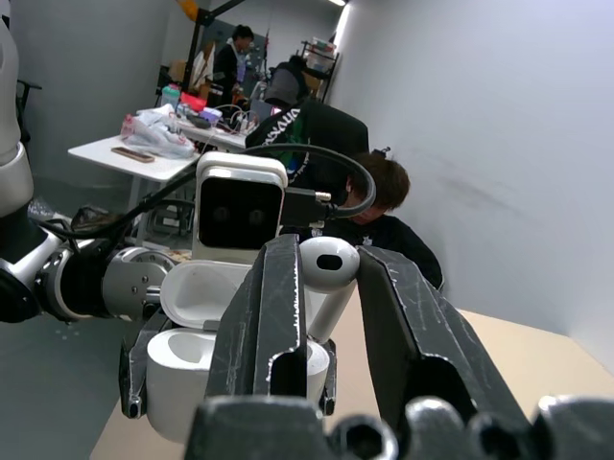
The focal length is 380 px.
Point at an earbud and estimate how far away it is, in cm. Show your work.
Position in the image: (331, 261)
Opposite edges: (330, 237), (330, 292)
Apparent size = 292 - 237 = 55 px
Actual size ≈ 1.5 cm
Depth = focal length · actual size / apparent size = 380 · 1.5 / 55 = 10.4 cm
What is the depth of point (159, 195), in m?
0.261
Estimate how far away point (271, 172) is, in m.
0.183
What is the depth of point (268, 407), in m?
0.046
